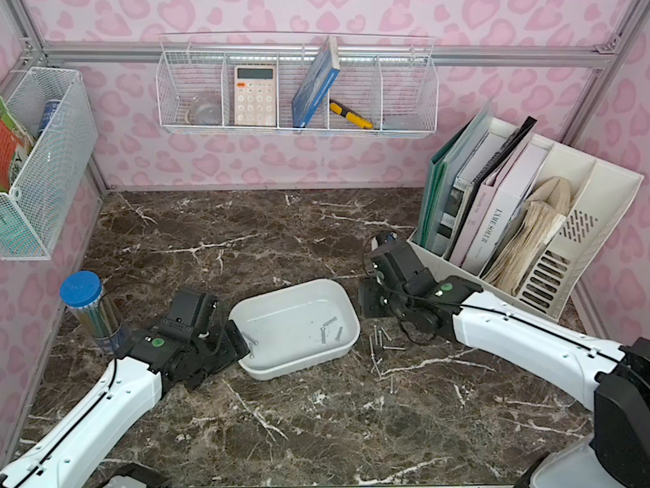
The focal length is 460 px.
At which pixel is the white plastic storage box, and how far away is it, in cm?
(293, 328), 97.4 cm
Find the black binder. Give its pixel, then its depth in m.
(525, 127), 0.899 m
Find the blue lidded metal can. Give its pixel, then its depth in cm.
(84, 295), 78.7 cm
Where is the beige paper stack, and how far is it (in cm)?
(543, 214), 87.7 cm
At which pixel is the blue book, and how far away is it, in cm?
(320, 79), 89.4 cm
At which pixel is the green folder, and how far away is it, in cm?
(442, 162), 82.7 cm
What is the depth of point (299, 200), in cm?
121.1
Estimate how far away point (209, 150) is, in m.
1.186
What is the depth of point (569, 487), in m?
0.580
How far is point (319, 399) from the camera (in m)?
0.877
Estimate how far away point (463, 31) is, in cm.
95.9
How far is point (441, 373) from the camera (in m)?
0.908
